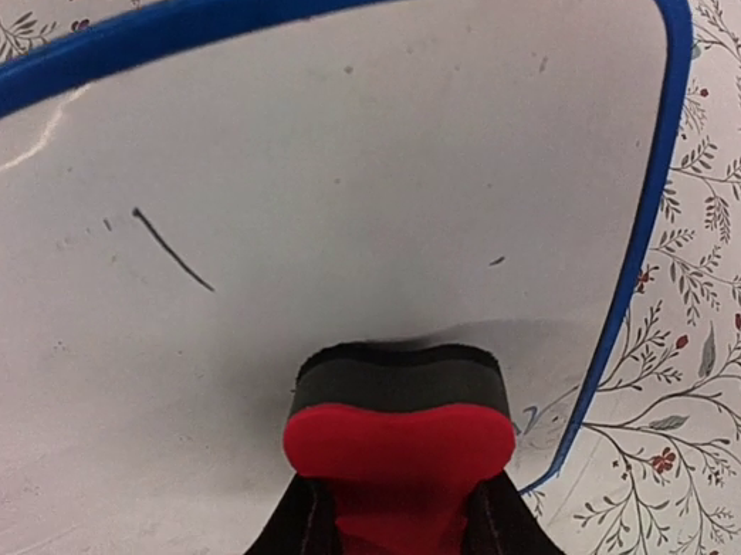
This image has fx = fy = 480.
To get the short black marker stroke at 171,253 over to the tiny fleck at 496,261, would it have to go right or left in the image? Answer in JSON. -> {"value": "right"}
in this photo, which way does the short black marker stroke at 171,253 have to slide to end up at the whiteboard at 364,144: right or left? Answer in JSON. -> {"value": "right"}
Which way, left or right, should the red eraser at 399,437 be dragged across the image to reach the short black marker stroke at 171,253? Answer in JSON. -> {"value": "left"}
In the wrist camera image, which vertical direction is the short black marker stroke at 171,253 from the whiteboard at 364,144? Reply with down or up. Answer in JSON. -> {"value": "down"}
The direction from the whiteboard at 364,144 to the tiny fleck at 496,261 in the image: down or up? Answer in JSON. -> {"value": "down"}
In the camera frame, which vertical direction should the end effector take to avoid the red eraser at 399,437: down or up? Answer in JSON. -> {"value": "down"}
